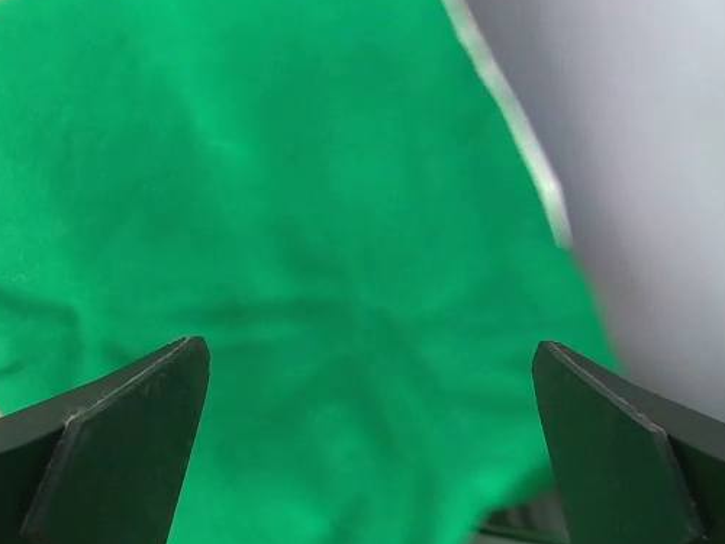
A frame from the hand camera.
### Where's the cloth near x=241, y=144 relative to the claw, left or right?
left

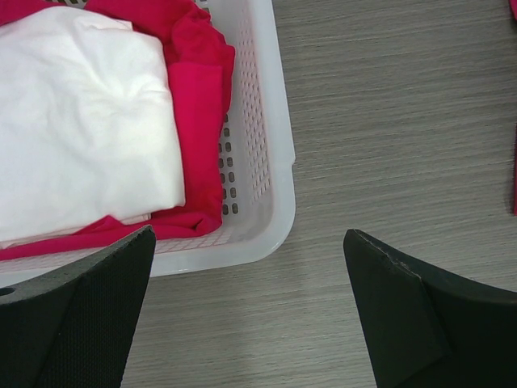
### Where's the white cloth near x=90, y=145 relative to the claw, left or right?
left

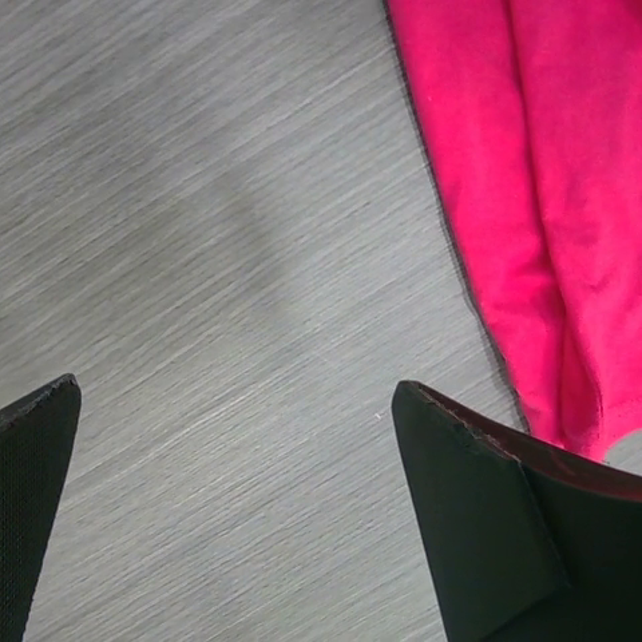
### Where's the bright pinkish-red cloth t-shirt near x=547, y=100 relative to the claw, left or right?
right

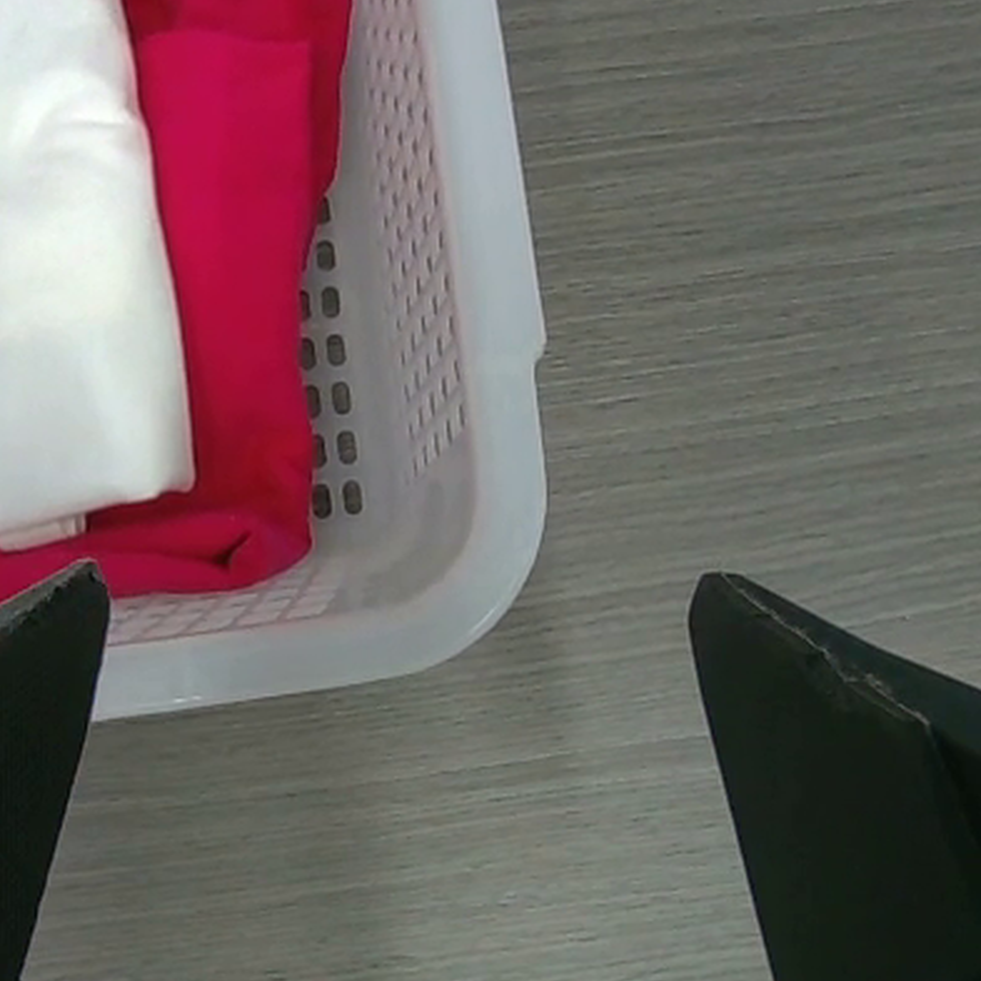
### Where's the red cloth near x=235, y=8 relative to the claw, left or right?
left

